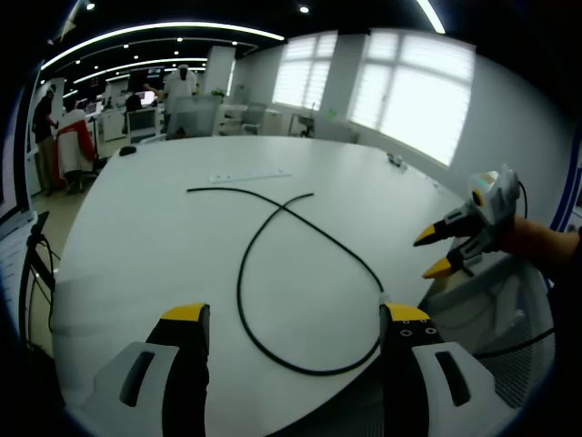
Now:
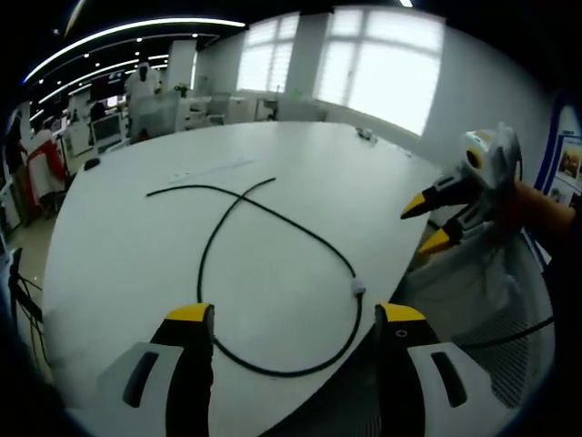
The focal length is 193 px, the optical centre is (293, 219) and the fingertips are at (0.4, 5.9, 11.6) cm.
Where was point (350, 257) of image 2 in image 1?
[379, 273]
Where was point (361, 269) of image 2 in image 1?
[388, 286]
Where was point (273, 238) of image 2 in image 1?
[311, 249]
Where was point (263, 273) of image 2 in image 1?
[300, 278]
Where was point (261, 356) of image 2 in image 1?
[289, 351]
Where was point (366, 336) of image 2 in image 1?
[382, 342]
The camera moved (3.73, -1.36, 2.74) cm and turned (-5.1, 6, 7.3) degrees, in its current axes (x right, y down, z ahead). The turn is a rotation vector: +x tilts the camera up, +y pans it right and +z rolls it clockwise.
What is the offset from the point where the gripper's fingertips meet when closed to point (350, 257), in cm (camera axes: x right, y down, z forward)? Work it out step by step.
In image 1: (379, 273)
Lens distortion: too large to triangulate
Depth by eye ~ 35.8 cm
Right of the camera ~ 11.1 cm
Down from the camera ~ 7.2 cm
From the fingertips = (right, down, depth) - fingertips = (11.1, 7.2, 35.8) - (0.4, 5.9, 11.6) = (10.7, 1.3, 24.2) cm
If I closed now, would that point be between the fingertips? no
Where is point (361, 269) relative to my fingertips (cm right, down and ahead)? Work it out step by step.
In image 1: (388, 286)
Lens distortion: too large to triangulate
Depth by eye ~ 33.5 cm
Right of the camera ~ 12.7 cm
Down from the camera ~ 9.3 cm
From the fingertips = (right, down, depth) - fingertips = (12.7, 9.3, 33.5) - (0.4, 5.9, 11.6) = (12.3, 3.4, 21.9) cm
If I closed now, would that point be between the fingertips? no
